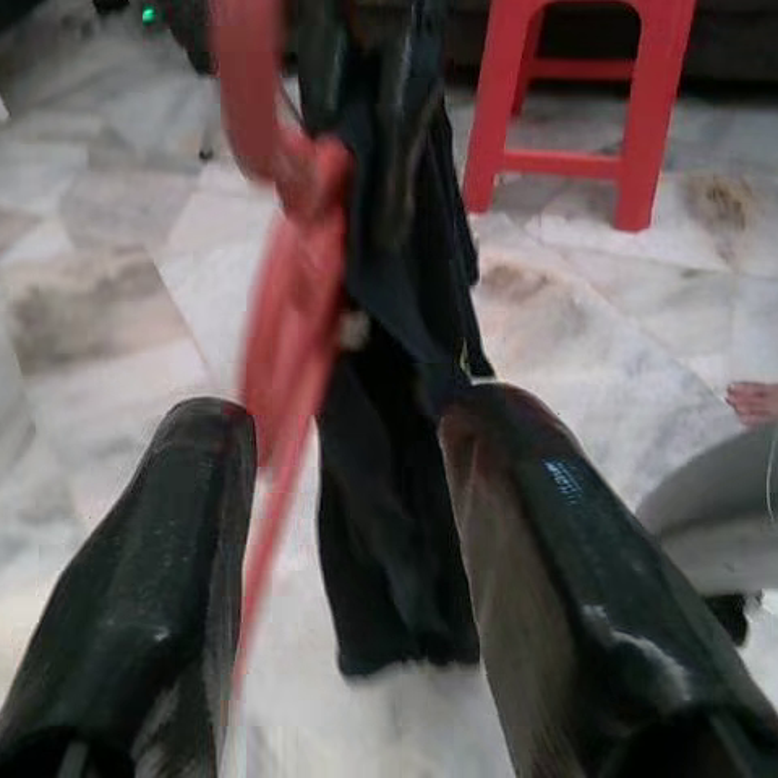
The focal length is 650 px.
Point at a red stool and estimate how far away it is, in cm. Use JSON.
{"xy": [512, 64], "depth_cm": 99.9}
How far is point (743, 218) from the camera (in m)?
1.105
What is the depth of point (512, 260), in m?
1.136
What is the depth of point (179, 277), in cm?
122.8
